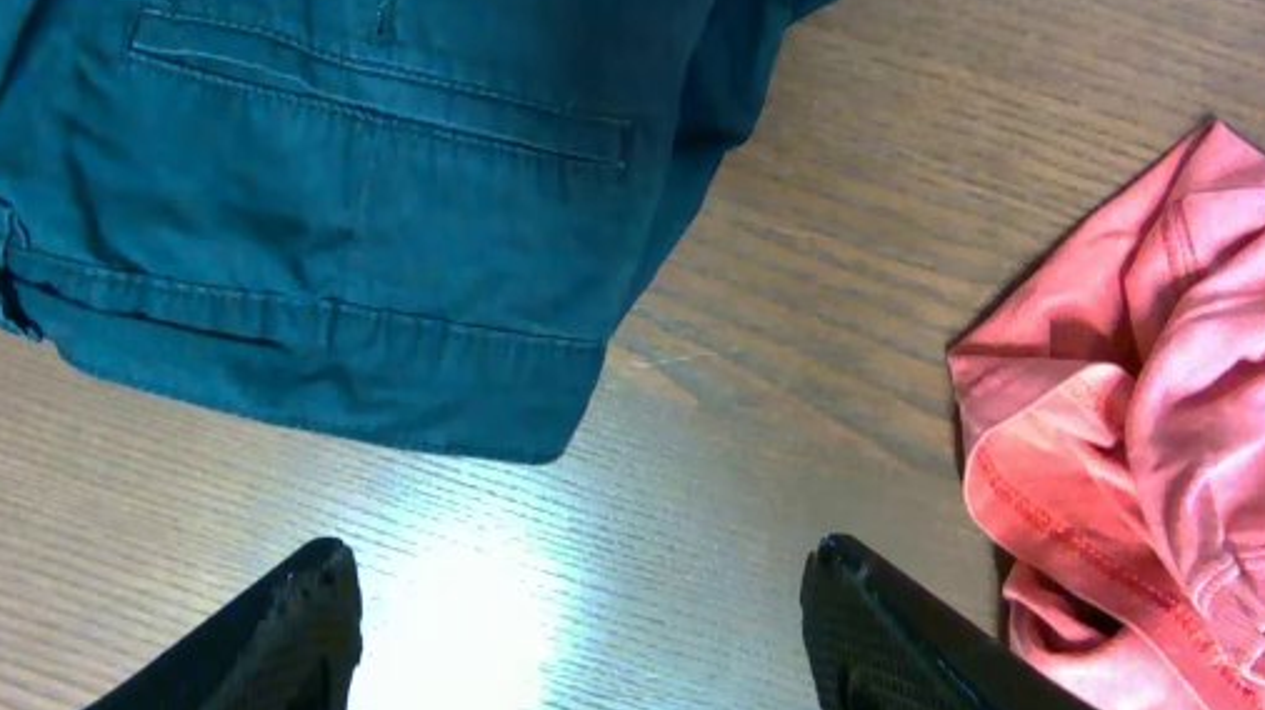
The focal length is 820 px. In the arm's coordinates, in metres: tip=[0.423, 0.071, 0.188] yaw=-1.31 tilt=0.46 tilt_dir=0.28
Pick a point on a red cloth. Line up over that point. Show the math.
Red cloth: at (1163, 373)
Where the gripper would land: (585, 408)
Error right in the picture ~ 0.188 m
Error up in the picture ~ 0.009 m
Picture right, in the arm's axes = (cos(yaw), sin(yaw)) = (cos(-1.31), sin(-1.31)) = (0.258, -0.966)
Picture up, in the arm's axes = (-sin(yaw), cos(yaw)) = (0.966, 0.258)
Move = error right * picture right + error up * picture up = 0.188 * (0.258, -0.966) + 0.009 * (0.966, 0.258) = (0.057, -0.179) m
New position = tip + move = (0.423, 0.071) + (0.057, -0.179) = (0.480, -0.108) m
Length of the move = sqrt(0.057**2 + (-0.179)**2) = 0.188 m
Lined up before the move (within 0.02 m)? 0.188 >= 0.02, so no
